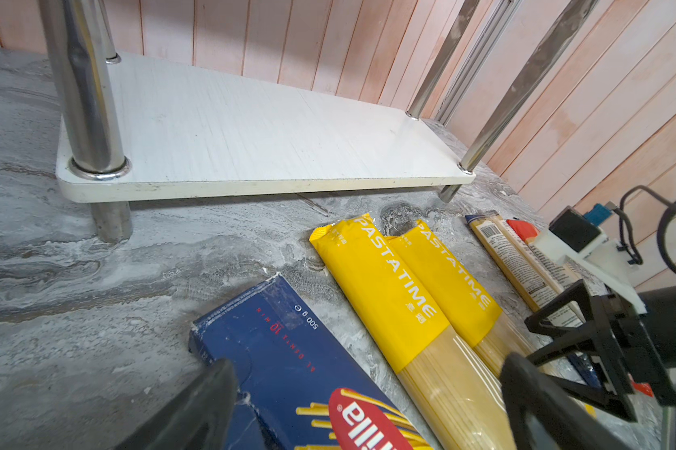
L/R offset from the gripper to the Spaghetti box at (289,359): left: 5 cm
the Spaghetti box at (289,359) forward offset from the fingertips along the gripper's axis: 6 cm
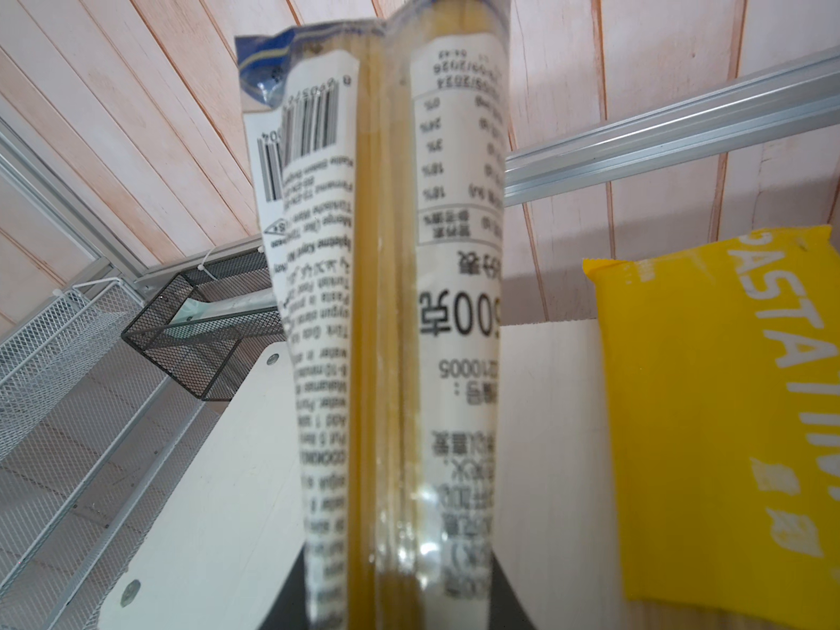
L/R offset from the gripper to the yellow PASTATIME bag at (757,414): right: 12 cm
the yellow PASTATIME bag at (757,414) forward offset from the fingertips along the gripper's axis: 2 cm
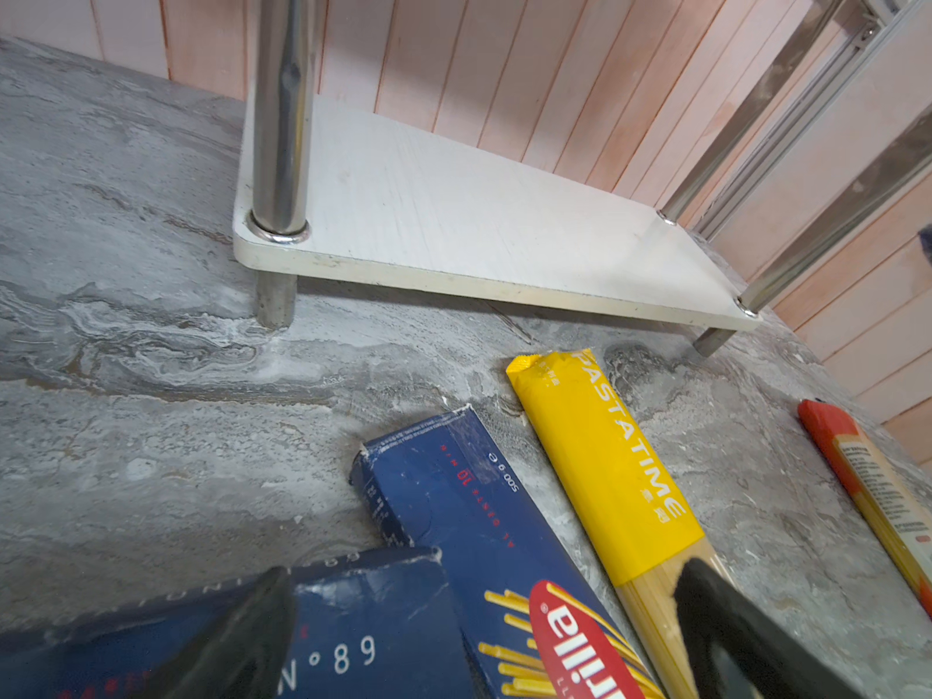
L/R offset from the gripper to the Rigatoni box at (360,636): left: 4 cm
